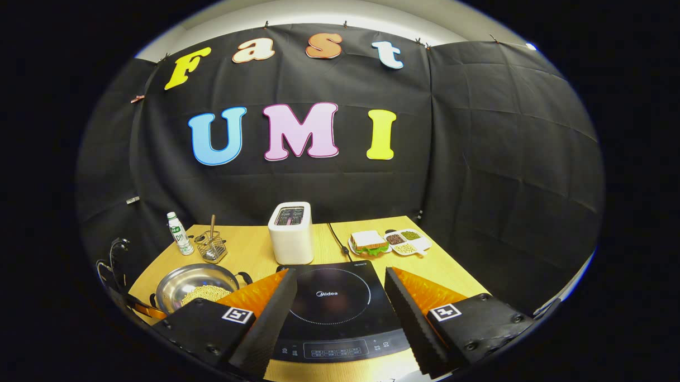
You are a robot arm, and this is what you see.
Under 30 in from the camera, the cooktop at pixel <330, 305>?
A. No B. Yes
B
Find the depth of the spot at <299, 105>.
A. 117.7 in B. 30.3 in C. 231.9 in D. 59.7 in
B
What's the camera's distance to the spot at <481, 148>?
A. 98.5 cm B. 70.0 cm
B
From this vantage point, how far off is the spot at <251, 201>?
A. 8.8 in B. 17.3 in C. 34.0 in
C
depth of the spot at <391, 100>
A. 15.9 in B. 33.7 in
B
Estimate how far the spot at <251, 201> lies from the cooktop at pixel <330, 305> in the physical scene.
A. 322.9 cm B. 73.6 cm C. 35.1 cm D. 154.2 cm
B
